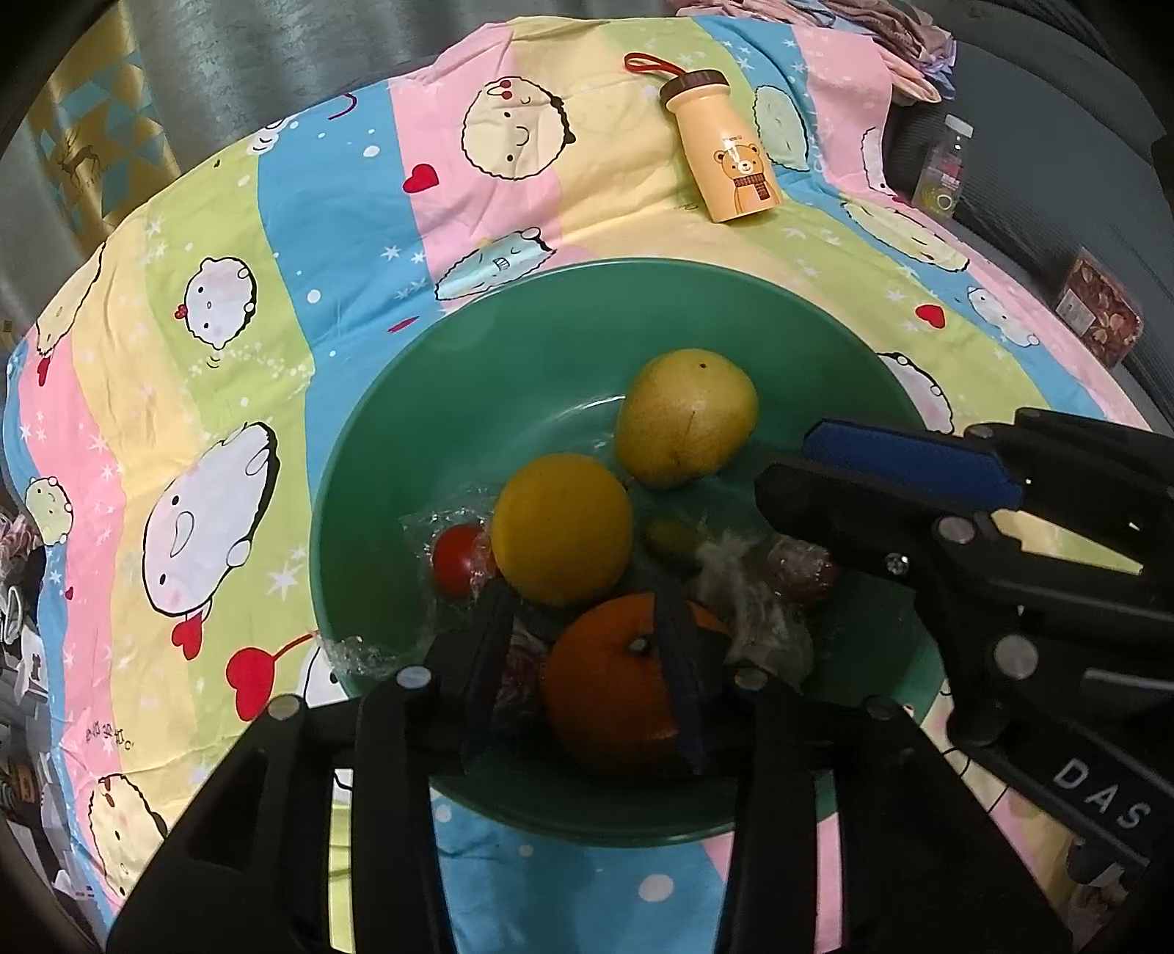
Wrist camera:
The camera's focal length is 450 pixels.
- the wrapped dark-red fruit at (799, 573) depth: 0.15 meters
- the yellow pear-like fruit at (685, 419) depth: 0.17 meters
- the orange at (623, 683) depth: 0.11 meters
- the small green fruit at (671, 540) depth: 0.17 meters
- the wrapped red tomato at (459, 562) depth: 0.17 meters
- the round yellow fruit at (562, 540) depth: 0.15 meters
